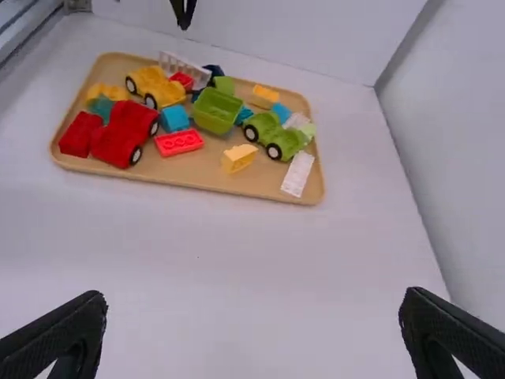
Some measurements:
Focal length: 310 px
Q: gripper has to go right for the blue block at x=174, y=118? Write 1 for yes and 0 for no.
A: 0
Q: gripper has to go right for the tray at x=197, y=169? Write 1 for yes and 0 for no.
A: 0
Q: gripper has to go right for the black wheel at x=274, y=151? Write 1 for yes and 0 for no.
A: 1
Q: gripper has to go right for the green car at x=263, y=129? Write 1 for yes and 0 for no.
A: 1
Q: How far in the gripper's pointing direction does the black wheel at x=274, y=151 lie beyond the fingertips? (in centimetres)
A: 38.9 cm from the fingertips.
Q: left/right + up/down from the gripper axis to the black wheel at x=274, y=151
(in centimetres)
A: It's 2.9 cm to the right and 7.9 cm down.
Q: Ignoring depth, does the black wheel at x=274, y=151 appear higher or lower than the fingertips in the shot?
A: In the shot, the black wheel at x=274, y=151 appears higher than the fingertips.
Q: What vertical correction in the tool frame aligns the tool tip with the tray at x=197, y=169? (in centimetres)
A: The TCP, moving up or down in the gripper's own frame to center on the tray at x=197, y=169, needs to go 8.8 cm down.
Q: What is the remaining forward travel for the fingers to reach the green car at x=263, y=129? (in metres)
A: The green car at x=263, y=129: 0.416 m.
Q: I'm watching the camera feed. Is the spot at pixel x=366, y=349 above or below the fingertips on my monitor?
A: In the picture, the spot at pixel x=366, y=349 is below the fingertips.
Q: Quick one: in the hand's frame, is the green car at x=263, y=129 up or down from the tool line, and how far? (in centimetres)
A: The TCP, moving up or down in the gripper's own frame to center on the green car at x=263, y=129, needs to go 5.2 cm down.
